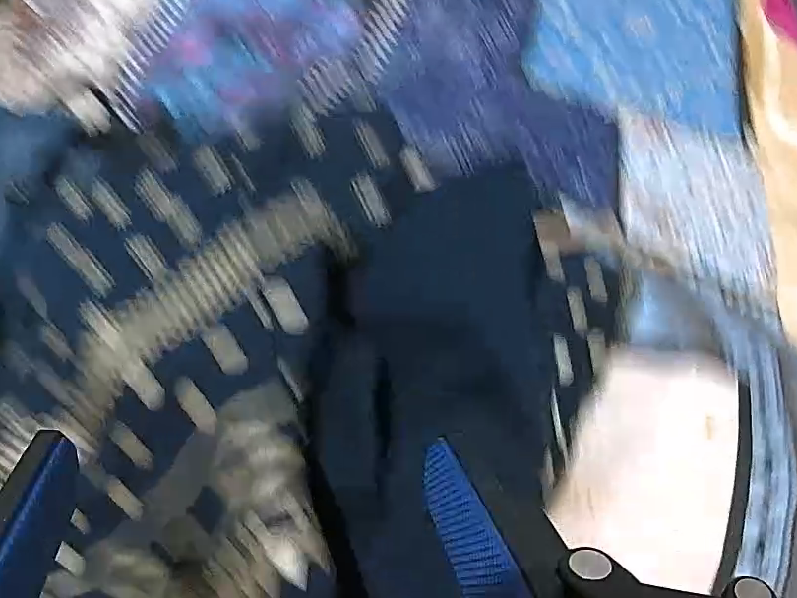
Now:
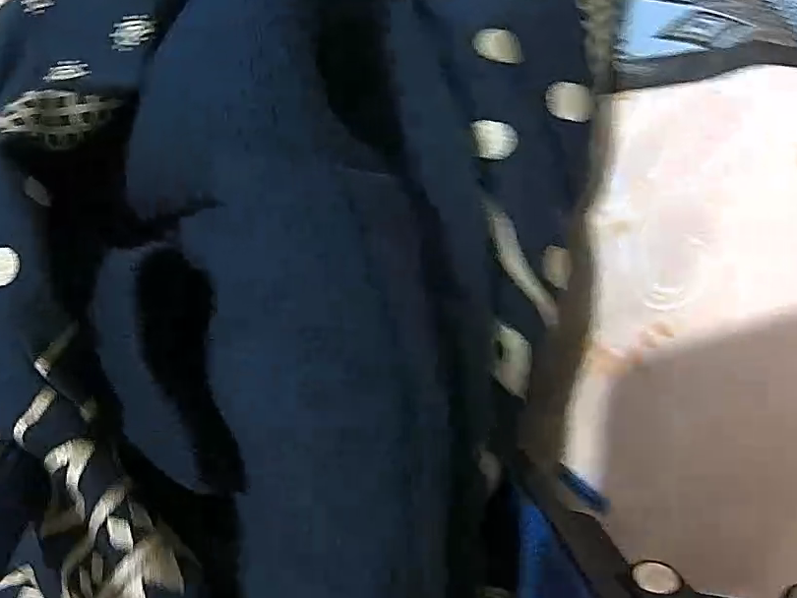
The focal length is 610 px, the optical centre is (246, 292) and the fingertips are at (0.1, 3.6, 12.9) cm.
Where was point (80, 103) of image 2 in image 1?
[353, 251]
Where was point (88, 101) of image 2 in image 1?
[357, 252]
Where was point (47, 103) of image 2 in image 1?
[336, 241]
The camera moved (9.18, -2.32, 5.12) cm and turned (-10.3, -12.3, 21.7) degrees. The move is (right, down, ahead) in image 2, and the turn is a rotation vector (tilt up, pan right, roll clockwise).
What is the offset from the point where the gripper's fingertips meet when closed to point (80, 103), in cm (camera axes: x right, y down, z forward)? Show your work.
Match in image 1: (353, 251)
Lens distortion: small
Corrected for the turn = (353, 251) rotated by (10.3, 12.3, -21.7) degrees = (451, 67)
Parallax in x = 451 − 80 = 371 px
Pixels from centre = 451 − 246 = 205 px
Depth = (focal length × move right − pixels from centre × move ahead) / parallax = (610 × 9.18 − 205 × 5.12) / 371 = (5599.8 − 1049.6) / 371 = 4550.2 / 371 = 12.3 cm
Right of the camera ≈ -3.6 cm
Down from the camera ≈ -4.1 cm
From the fingertips = (right, down, depth) − fingertips = (-3.6, -4.1, 12.3) − (0.1, 3.6, 12.9) = (-3.7, -7.7, -0.6) cm
Between the fingers? no
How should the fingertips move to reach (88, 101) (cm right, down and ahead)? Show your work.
Match in image 1: (357, 252)
Lens distortion: small
Corrected for the turn = (357, 252) rotated by (10.3, 12.3, -21.7) degrees = (456, 67)
Parallax in x = 456 − 88 = 368 px
Pixels from centre = 456 − 246 = 210 px
Depth = (focal length × move right − pixels from centre × move ahead) / parallax = (610 × 9.18 − 210 × 5.12) / 368 = (5599.8 − 1075.2) / 368 = 4524.6 / 368 = 12.3 cm
Right of the camera ≈ -3.4 cm
Down from the camera ≈ -4.1 cm
From the fingertips = (right, down, depth) − fingertips = (-3.4, -4.1, 12.3) − (0.1, 3.6, 12.9) = (-3.5, -7.7, -0.6) cm
Between the fingers? no
